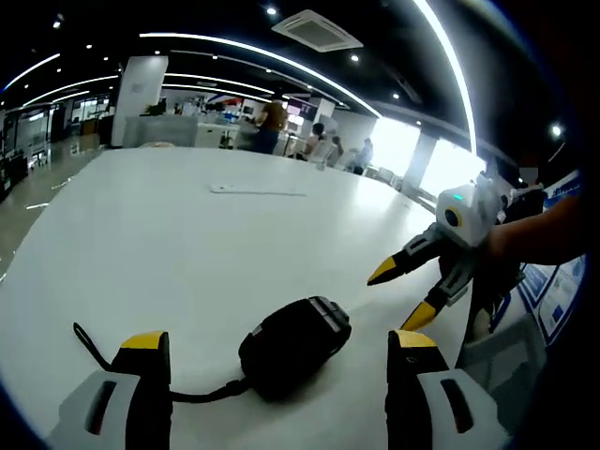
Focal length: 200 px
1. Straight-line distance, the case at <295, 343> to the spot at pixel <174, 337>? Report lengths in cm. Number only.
12.1
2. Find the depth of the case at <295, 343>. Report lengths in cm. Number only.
11.4
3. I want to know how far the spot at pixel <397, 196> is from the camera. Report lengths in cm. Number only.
140.6
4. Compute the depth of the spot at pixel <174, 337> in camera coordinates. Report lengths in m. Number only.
0.149
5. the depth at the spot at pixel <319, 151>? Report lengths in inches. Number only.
135.0
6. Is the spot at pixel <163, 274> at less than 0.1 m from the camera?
no
